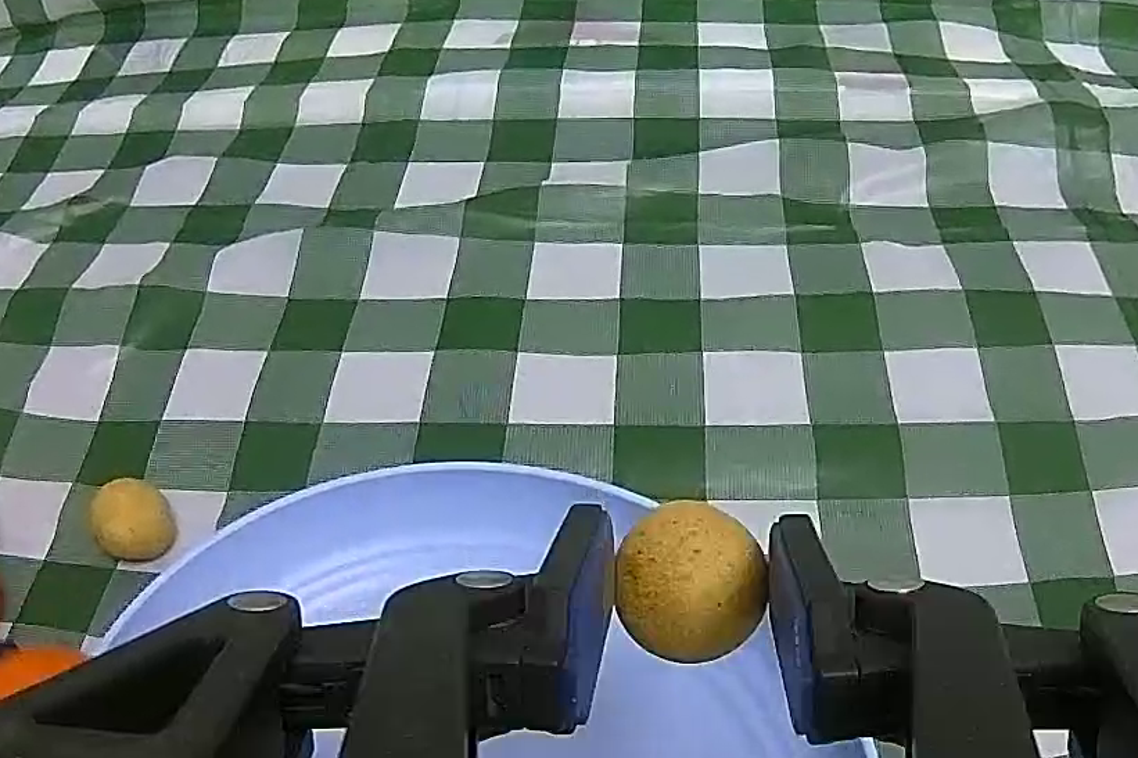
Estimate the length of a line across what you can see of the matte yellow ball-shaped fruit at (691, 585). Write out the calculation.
Physical span ~ 2.2 cm
Edges: (691, 500), (691, 663)
Span in pixels = 663 - 500 = 163 px
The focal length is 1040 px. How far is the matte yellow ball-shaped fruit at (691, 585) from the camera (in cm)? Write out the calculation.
Depth = focal length * physical span / span in pixels = 1040 * 2.2 / 163 = 14.0 cm
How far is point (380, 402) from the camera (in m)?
0.333
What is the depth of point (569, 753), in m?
0.244
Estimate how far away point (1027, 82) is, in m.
0.481
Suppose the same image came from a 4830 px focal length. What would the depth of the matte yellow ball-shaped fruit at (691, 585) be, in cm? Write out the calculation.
Depth = focal length * physical span / span in pixels = 4830 * 2.2 / 163 = 65.2 cm
